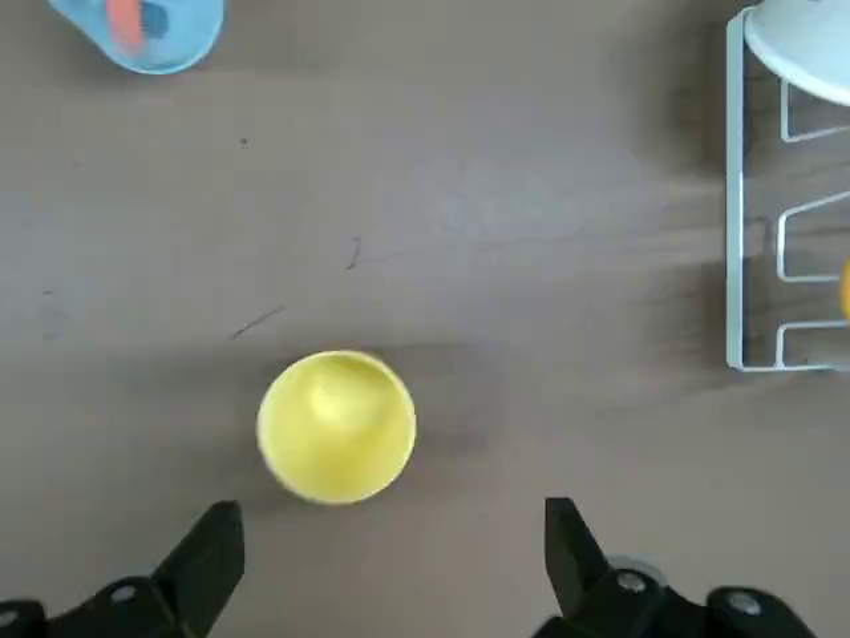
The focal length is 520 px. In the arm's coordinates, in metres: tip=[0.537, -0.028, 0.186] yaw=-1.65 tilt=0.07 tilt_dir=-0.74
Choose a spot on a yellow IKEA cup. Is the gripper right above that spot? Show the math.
Yellow IKEA cup: at (338, 418)
Where the gripper would land: (401, 413)
Gap right in the image ≈ -0.043 m
Gap up in the image ≈ -0.017 m
Image right, in the arm's axes = (cos(yaw), sin(yaw)) = (cos(-1.65), sin(-1.65)) = (-0.079, -0.997)
Image up, in the arm's axes = (-sin(yaw), cos(yaw)) = (0.997, -0.079)
Move = gap right · image right + gap up · image up = -0.043 · (-0.079, -0.997) + (-0.017) · (0.997, -0.079) = (-0.014, 0.044) m
New position = tip + move = (0.537, -0.028) + (-0.014, 0.044) = (0.523, 0.016) m
Length of the move = √((-0.014)² + 0.044²) = 0.046 m
Lined up (within 0.02 m)? 0.046 ≥ 0.02, so no
